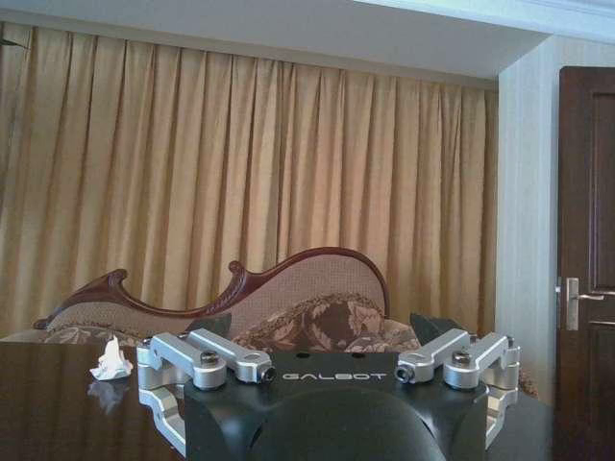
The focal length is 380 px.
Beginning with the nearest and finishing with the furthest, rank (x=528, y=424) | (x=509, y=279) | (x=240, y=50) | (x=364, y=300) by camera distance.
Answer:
(x=528, y=424) < (x=364, y=300) < (x=509, y=279) < (x=240, y=50)

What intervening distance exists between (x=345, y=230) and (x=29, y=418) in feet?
7.348

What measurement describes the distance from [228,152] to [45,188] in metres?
1.137

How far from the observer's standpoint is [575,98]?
178.5cm

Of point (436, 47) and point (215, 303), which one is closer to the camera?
point (215, 303)

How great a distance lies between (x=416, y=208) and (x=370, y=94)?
2.869 ft

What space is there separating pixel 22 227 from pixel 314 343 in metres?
1.937

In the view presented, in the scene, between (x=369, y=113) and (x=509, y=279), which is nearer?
(x=509, y=279)

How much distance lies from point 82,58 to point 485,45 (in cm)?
244.6

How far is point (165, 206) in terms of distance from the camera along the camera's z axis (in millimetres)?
2387

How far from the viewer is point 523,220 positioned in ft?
6.710

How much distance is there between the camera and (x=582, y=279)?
1710mm

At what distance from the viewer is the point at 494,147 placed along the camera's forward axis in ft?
9.001

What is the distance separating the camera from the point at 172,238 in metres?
2.372

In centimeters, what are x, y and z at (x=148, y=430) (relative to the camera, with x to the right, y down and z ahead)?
(-16.2, 20.8, 38.9)

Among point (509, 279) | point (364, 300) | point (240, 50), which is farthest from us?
point (240, 50)

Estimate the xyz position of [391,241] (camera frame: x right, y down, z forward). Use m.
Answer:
(0.606, 0.065, 2.592)

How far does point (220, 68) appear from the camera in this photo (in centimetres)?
249.8

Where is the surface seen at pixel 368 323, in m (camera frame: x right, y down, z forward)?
(0.285, 0.401, 1.651)

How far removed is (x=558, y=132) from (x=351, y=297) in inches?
51.04

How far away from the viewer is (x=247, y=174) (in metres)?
2.444

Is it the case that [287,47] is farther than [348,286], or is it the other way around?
[287,47]

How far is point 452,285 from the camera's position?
2657 millimetres
